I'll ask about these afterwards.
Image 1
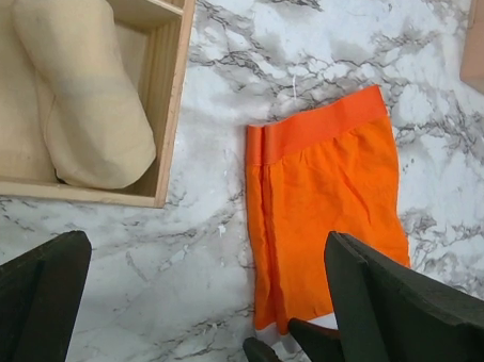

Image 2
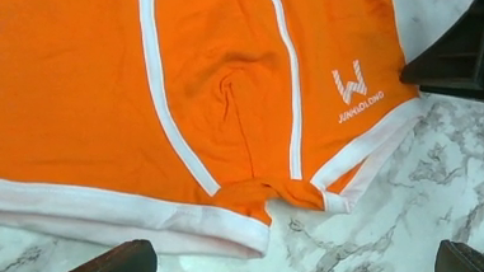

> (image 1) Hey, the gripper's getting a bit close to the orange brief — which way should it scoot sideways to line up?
right
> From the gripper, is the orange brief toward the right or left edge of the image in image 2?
left
